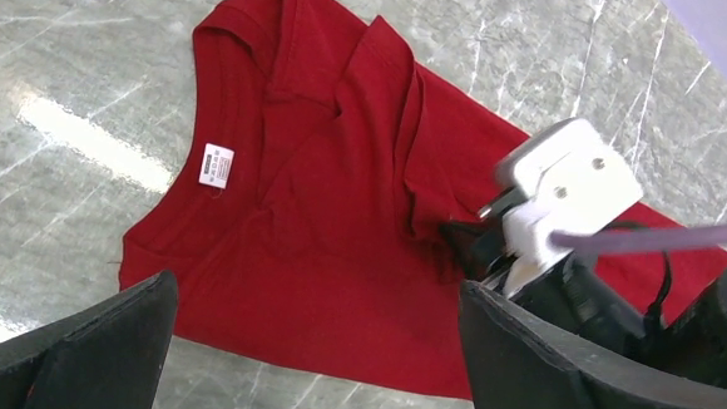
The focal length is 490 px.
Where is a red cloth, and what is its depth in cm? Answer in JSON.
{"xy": [313, 265], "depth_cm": 34.8}
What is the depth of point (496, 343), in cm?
11.3
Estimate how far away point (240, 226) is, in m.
0.326
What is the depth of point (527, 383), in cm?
9.5
